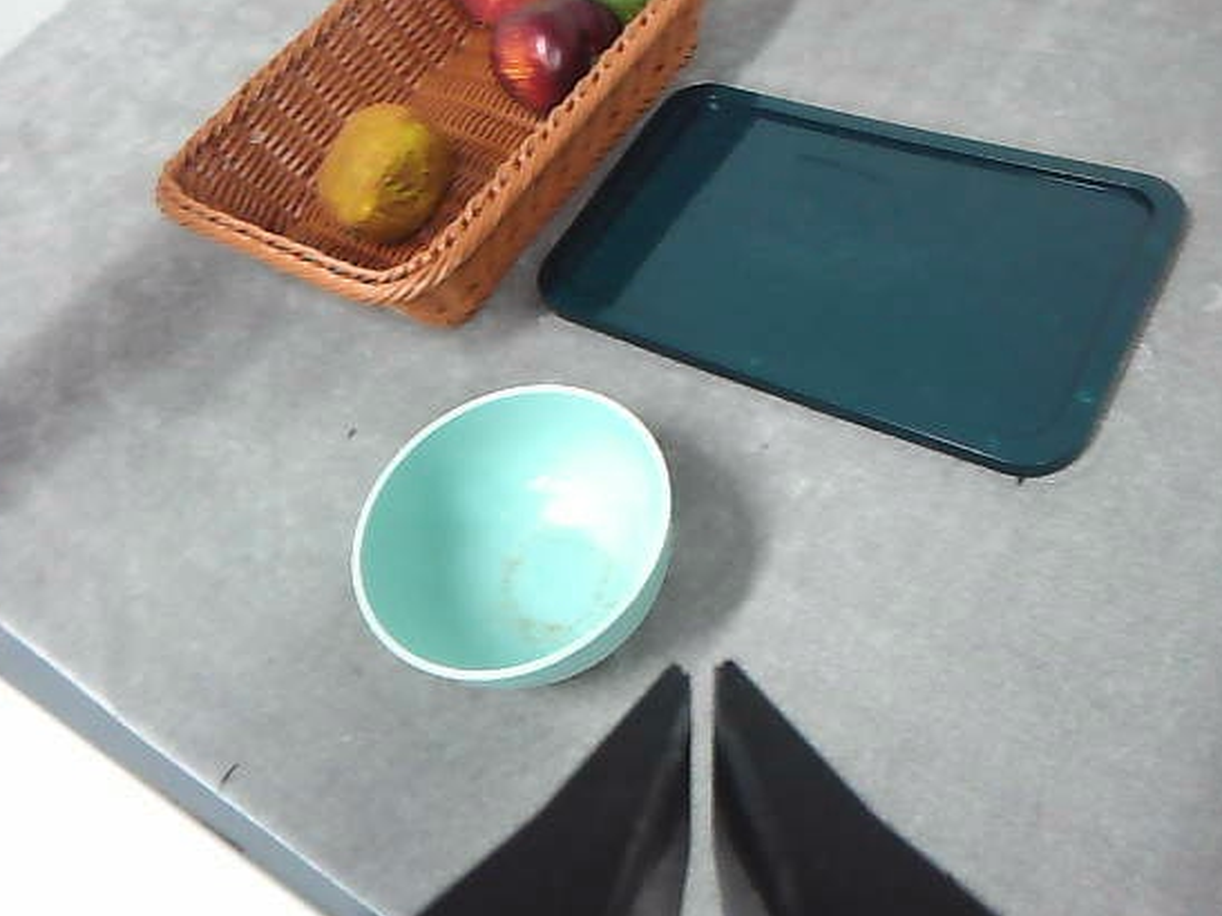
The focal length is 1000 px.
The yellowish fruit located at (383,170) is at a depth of 18.9 inches.
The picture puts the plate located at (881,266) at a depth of 17.9 inches.
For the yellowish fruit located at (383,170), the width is 2.2 inches.
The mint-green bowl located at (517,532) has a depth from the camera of 16.6 inches.
